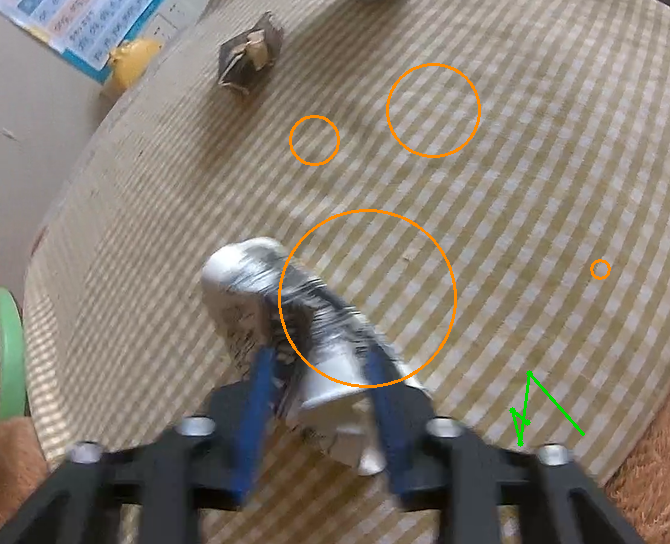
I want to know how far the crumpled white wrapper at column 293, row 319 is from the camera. 11 centimetres.
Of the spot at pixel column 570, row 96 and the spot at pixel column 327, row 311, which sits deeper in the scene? The spot at pixel column 570, row 96.
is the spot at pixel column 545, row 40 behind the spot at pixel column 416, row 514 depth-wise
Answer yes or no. Yes.
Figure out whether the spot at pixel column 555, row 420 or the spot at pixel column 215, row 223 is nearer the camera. The spot at pixel column 555, row 420.
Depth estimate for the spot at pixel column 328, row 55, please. 22 centimetres.
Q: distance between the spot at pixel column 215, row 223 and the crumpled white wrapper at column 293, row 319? 12 centimetres.
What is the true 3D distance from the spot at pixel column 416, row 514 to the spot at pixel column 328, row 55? 26 centimetres.
